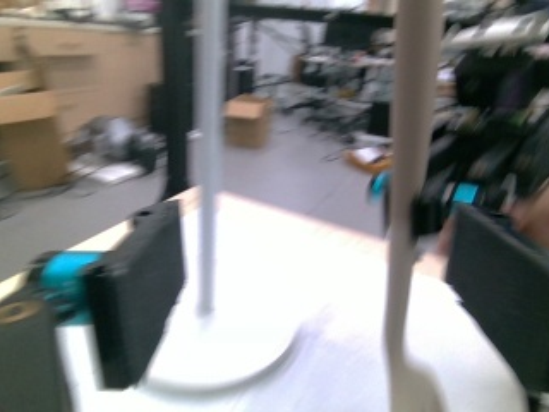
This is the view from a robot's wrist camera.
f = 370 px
What's the camera depth reading for the spot at [306, 196]? A rough figure will do. Write numbers in words.
Answer: Eight feet.
Under 3 feet from the camera, the spot at [45, 121]? True or false?
Answer: False.
What's the depth of the spot at [148, 172] in this frame? A rough figure will do. Write numbers in words.
Answer: Eight feet.
